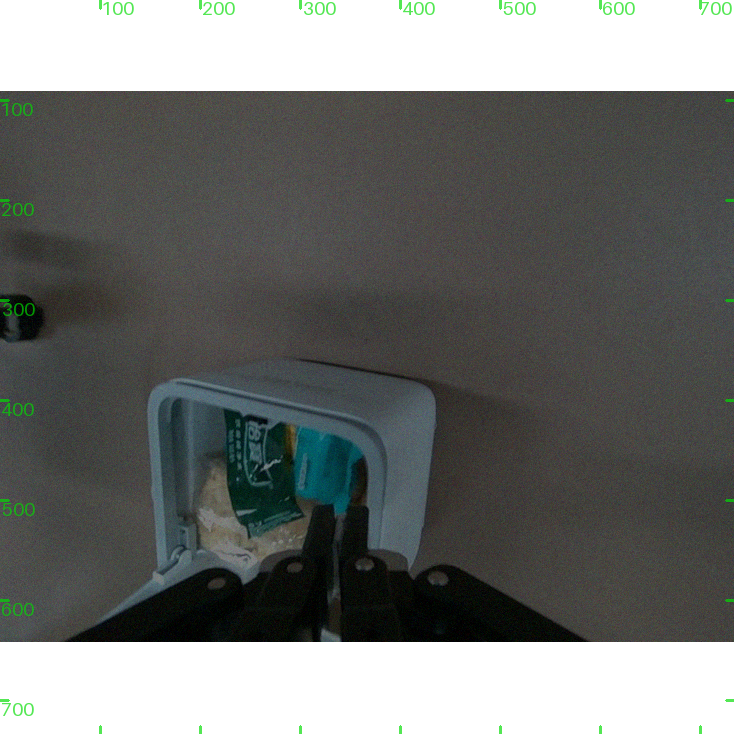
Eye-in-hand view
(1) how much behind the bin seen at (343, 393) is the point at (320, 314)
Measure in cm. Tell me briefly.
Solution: Close to 9 centimeters.
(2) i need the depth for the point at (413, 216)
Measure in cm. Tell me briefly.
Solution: 31 centimeters, roughly.
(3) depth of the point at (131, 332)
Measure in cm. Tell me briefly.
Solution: Depth: 43 centimeters.
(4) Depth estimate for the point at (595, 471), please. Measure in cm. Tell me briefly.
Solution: It's about 28 centimeters away.
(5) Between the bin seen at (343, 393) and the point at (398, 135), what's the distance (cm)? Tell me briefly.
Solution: Straight line: 18 centimeters.
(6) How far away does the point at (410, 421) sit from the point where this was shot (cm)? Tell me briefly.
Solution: Maybe 25 centimeters.
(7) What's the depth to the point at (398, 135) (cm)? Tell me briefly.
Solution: The depth is 30 centimeters.
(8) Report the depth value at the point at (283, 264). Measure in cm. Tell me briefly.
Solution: The point at (283, 264) sits about 35 centimeters away.
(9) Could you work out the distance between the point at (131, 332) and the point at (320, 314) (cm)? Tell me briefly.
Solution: Estimated: 21 centimeters.
